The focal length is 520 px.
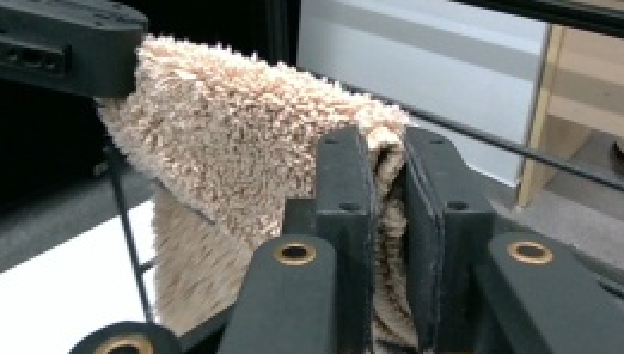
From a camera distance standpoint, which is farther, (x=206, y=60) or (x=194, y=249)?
(x=194, y=249)

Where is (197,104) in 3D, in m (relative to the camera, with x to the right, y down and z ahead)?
(-0.033, -0.021, 0.150)

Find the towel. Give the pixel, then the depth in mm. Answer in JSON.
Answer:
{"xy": [235, 125], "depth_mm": 146}

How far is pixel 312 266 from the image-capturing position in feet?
0.217

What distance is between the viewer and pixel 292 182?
0.140 m

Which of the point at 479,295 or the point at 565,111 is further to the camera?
the point at 565,111

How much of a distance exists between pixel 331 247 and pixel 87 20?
11.5 centimetres

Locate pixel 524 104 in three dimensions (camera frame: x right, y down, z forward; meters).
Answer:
(0.574, -0.197, 1.364)

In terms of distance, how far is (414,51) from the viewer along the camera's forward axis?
1.543m

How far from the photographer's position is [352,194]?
0.261 ft

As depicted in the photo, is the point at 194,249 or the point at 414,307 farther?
the point at 194,249

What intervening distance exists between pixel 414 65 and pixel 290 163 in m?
1.504

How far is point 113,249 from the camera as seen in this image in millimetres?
554

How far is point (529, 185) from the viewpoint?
59.05 inches

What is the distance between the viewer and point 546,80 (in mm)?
1317

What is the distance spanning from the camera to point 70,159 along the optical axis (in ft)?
5.276

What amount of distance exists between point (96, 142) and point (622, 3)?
1.490m

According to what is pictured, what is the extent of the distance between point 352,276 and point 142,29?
11.5 cm
